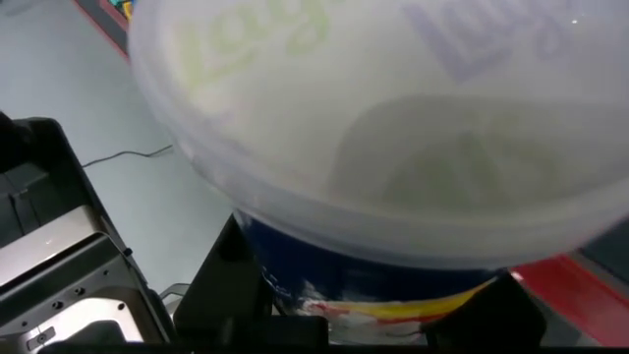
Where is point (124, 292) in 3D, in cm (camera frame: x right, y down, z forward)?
(-22.7, 13.9, 38.6)

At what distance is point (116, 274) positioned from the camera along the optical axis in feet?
1.291

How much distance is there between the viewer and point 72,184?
1.418ft

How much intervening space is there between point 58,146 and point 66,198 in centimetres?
9.1

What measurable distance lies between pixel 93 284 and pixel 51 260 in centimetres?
5.6

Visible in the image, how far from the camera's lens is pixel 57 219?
15.86 inches

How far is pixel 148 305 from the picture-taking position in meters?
0.379

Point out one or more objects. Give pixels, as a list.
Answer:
- lid (394, 128)

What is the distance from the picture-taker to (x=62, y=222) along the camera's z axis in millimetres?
401

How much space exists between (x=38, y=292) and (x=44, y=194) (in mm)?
129

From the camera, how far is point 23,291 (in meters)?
0.362

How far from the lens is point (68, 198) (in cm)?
42.1

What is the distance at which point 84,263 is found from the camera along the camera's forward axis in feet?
1.276

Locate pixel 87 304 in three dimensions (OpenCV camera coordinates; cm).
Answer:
(-26.3, 14.8, 37.5)
